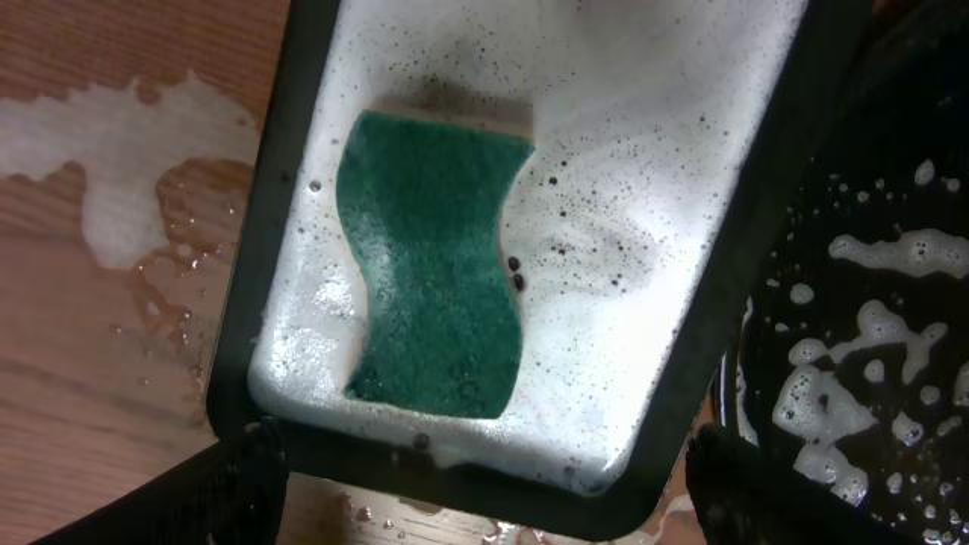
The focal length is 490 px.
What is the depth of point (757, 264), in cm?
20.9
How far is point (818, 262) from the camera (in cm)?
22.3
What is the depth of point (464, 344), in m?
0.196
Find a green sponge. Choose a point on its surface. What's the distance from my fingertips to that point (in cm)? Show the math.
Where the fingertips would meet: at (482, 447), depth: about 9.5 cm
Green sponge: at (426, 176), depth: about 18.1 cm
Ahead = object depth - fingertip depth = 18.1 - 9.5 = 8.6 cm
Right of the fingertips: about -2.2 cm
Down from the fingertips: about -6.9 cm
Distance = sqrt(ahead^2 + right^2 + down^2) = sqrt(8.6^2 + (-2.2)^2 + (-6.9)^2) = 11.2 cm
